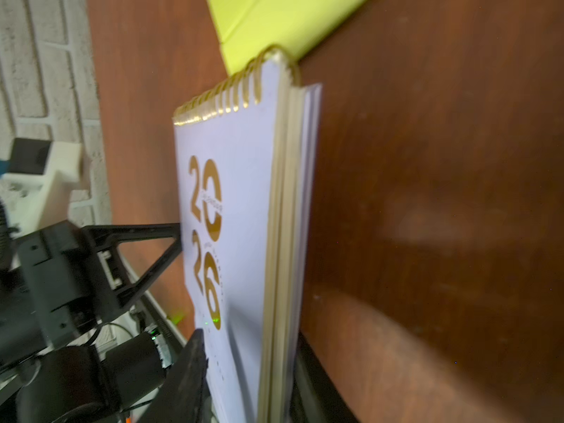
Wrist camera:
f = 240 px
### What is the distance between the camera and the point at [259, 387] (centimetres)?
7.1 centimetres.

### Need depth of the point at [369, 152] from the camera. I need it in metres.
0.093 metres.

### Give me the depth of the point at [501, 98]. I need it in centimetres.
7.1 centimetres.

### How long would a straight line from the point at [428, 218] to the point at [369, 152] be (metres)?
0.029 metres.

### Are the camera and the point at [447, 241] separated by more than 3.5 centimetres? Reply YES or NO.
YES.

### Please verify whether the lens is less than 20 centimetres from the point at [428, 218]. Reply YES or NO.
YES.

